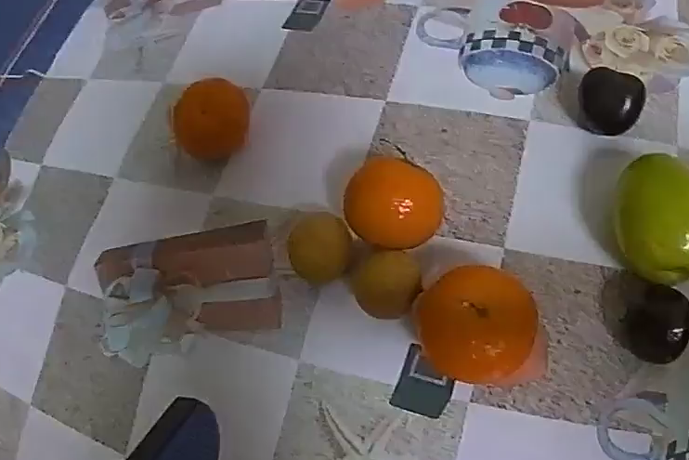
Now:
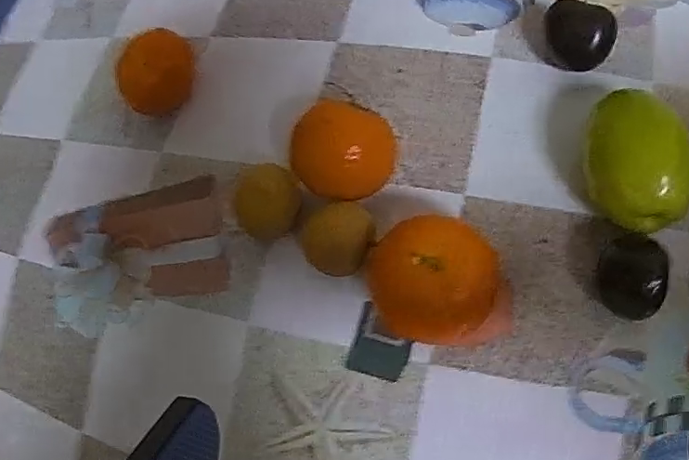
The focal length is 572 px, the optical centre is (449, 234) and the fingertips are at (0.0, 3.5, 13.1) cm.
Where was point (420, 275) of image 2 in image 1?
[466, 319]
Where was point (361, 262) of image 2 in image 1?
[408, 307]
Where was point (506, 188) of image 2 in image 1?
[542, 242]
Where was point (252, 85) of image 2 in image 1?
[304, 138]
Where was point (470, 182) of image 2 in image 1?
[509, 236]
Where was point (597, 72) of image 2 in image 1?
[626, 136]
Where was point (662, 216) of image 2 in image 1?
[685, 270]
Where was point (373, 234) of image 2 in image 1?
[421, 281]
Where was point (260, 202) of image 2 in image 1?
[314, 248]
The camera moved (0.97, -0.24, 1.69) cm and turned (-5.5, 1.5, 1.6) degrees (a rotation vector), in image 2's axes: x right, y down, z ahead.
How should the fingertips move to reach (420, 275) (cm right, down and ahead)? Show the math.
In image 1: (466, 319)
Lens distortion: small
With the camera's turn undone = (466, 319) rotated by (5.5, -1.5, -1.6) degrees = (453, 263)
Parallax in x = 453 − 420 = 33 px
Pixels from centre = 453 − 449 = 4 px
Depth = (focal length × move right − pixels from centre × move ahead) ÷ parallax = (572 × 0.97 − 4 × 1.69) ÷ 33 = (554.84 − 6.76) ÷ 33 = 548.08 ÷ 33 = 16.6 cm
Right of the camera = (x − centre x) × depth ÷ focal length = (420 − 449) × 16.6 ÷ 572 = -0.8 cm
Down from the camera = (y − centre y) × depth ÷ focal length = (275 − 234) × 16.6 ÷ 572 = 1.2 cm
Offset = (right, down, depth) − fingertips = (-0.8, 1.2, 16.6) − (0.0, 3.5, 13.1) = (-0.8, -2.3, 3.5) cm
Between the fingers? no
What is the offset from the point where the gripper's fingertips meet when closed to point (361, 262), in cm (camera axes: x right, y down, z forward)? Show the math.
In image 1: (408, 307)
Lens distortion: small
With the camera's turn undone = (408, 307) rotated by (5.5, -1.5, -1.6) degrees = (395, 253)
Parallax in x = 395 − 361 = 34 px
Pixels from centre = 395 − 449 = -54 px
Depth = (focal length × move right − pixels from centre × move ahead) ÷ parallax = (572 × 0.97 − (-54) × 1.69) ÷ 34 = (554.84 − (-91.26)) ÷ 34 = 646.1 ÷ 34 = 19.0 cm
Right of the camera = (x − centre x) × depth ÷ focal length = (361 − 449) × 19.0 ÷ 572 = -2.9 cm
Down from the camera = (y − centre y) × depth ÷ focal length = (262 − 234) × 19.0 ÷ 572 = 0.9 cm
Offset = (right, down, depth) − fingertips = (-2.9, 0.9, 19.0) − (0.0, 3.5, 13.1) = (-2.9, -2.6, 5.9) cm
Between the fingers? no
